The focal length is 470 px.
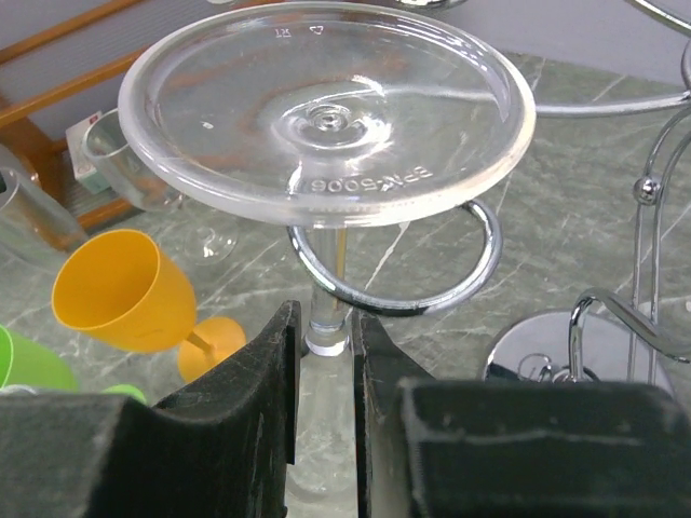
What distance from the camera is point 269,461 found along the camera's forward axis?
98 mm

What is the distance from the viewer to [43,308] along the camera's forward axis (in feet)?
1.81

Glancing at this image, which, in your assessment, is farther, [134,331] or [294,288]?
[294,288]

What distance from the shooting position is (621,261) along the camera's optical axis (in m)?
0.42

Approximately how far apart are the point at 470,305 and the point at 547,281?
0.244 feet

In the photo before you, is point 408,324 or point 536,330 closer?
point 536,330

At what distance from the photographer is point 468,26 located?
60.0 cm

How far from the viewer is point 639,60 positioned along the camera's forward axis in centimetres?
50.8

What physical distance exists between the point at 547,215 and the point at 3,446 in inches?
19.17

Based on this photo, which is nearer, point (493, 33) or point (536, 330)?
point (536, 330)

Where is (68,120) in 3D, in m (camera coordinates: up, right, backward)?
(0.193, -0.385, -0.648)

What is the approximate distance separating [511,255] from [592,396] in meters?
0.44

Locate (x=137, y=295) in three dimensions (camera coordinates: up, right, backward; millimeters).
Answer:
(-30, -175, -394)

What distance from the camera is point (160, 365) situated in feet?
1.57

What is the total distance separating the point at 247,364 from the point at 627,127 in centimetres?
53.2

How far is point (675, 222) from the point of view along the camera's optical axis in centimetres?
42.7

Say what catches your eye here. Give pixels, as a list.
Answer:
- clear wine glass (327, 108)

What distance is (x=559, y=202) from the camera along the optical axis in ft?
1.52
